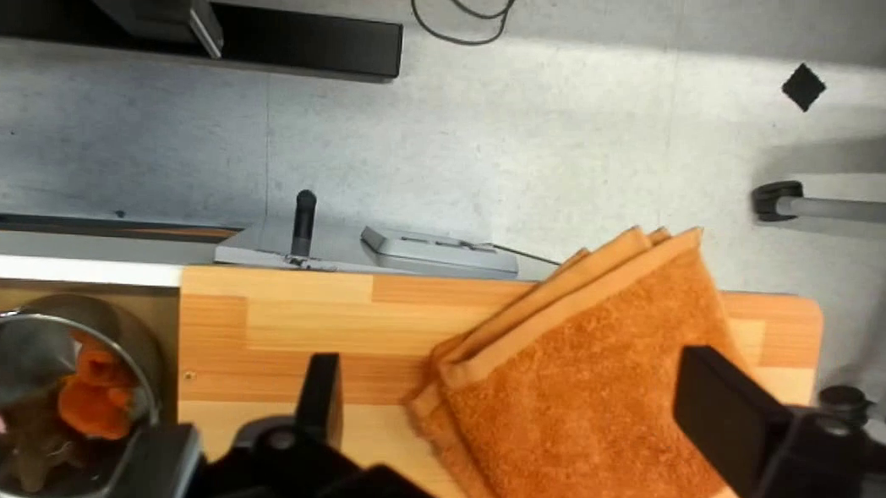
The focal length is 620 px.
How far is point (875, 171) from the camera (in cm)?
105.6
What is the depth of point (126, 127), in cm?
87.8
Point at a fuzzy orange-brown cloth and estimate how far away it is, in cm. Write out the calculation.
Pixel: (543, 404)
Endpoints: (432, 443), (732, 344)
Size in pixels = sqrt((732 - 432)^2 + (443 - 344)^2) = 316 px
True size: about 19.4 cm
Distance = focal length * true size / size in pixels = 620 * 19.4 / 316 = 38.1 cm
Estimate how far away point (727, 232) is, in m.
1.041
